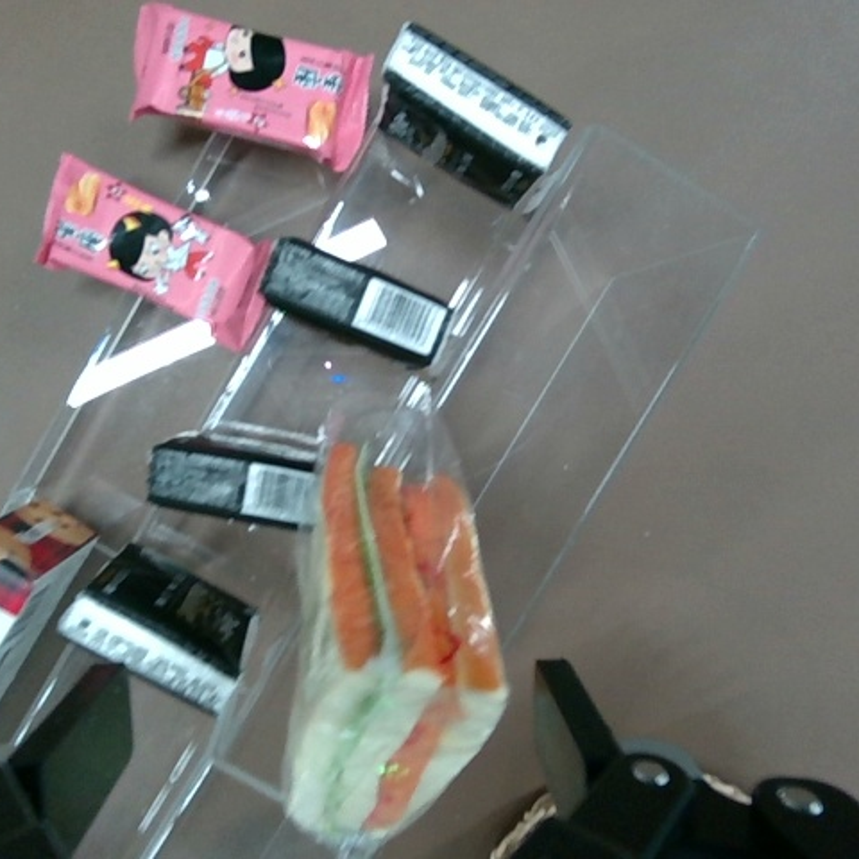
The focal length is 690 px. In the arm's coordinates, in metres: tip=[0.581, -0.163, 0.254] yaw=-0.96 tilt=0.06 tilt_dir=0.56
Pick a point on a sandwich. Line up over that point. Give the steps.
Sandwich: pixel (399, 634)
Spot straight below the gripper: (342, 646)
Gap right in the image ≈ 0.014 m
Gap up in the image ≈ 0.001 m
Image right, in the arm's axes = (cos(yaw), sin(yaw)) = (cos(-0.96), sin(-0.96)) = (0.574, -0.819)
Image up, in the arm's axes = (-sin(yaw), cos(yaw)) = (0.819, 0.574)
Move = gap right × image right + gap up × image up = 0.014 × (0.574, -0.819) + 0.001 × (0.819, 0.574) = (0.009, -0.011) m
Goal = tip + move = (0.581, -0.163) + (0.009, -0.011) = (0.590, -0.174) m
Distance to move = √(0.009² + (-0.011)²) = 0.014 m
Lined up already (within 0.02 m)? 0.014 < 0.02, so yes
